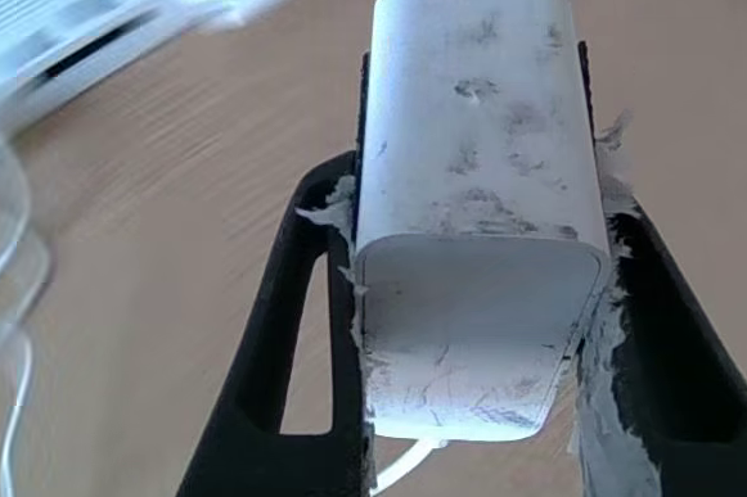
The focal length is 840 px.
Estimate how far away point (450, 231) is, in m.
0.09
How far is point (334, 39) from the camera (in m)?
0.38
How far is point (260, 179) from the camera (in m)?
0.36
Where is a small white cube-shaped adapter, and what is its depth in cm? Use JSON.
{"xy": [481, 263], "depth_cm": 9.3}
